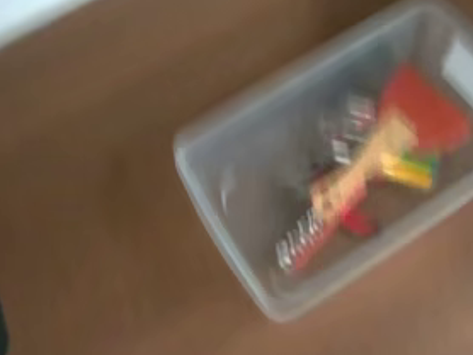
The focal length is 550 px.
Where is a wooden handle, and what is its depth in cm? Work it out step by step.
Position in the image: (339, 191)
Edges: (314, 214), (407, 121)
Size in the image = √((407 − 314)² + (214 − 121)²) = 132 px
Actual size ≈ 13.2 cm
Depth = focal length × actual size ÷ size in the image = 550 × 13.2 ÷ 132 = 55.0 cm
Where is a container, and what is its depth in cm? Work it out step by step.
Position in the image: (244, 146)
Edges: (304, 58), (419, 235)
Size in the image = √((419 − 304)² + (235 − 58)²) = 211 px
Actual size ≈ 21.2 cm
Depth = focal length × actual size ÷ size in the image = 550 × 21.2 ÷ 211 = 55.3 cm
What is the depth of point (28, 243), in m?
0.594
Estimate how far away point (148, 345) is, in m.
0.539
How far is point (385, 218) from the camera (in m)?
0.575
